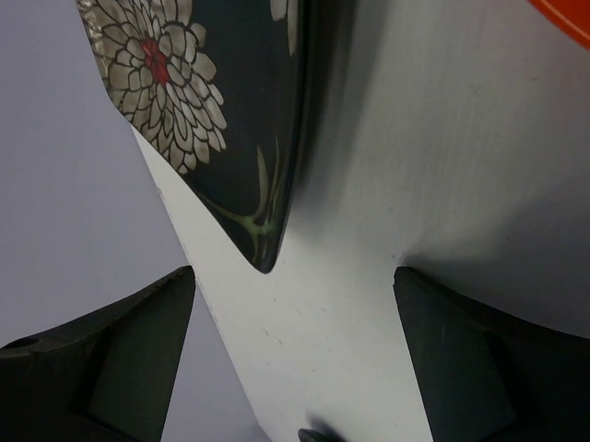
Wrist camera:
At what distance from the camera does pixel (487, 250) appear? 11.6 cm, roughly.
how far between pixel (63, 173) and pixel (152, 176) approx 8.8 cm
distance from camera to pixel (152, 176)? About 41.1 cm.
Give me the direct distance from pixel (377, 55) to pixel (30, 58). They're about 32.7 cm apart.
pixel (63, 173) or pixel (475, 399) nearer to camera Going with pixel (475, 399).
